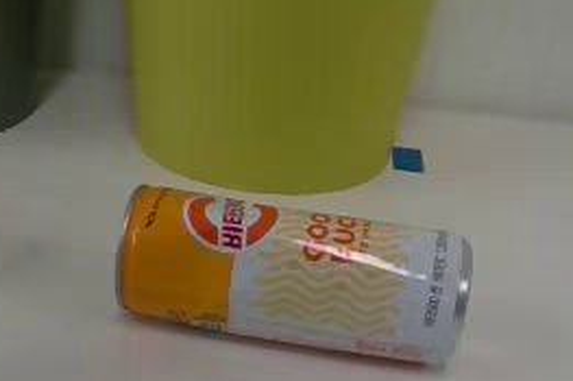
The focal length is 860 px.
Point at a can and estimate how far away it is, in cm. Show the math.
Location: (236, 266)
Edge pixels: (121, 248), (467, 303)
Apparent span = √((467 − 121)² + (303 − 248)²) = 350 px
Physical span ≈ 13.1 cm
Depth = focal length × physical span ÷ apparent span = 860 × 13.1 ÷ 350 = 32.2 cm
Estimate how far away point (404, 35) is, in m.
0.445
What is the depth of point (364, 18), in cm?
42.1
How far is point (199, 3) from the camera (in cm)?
41.9
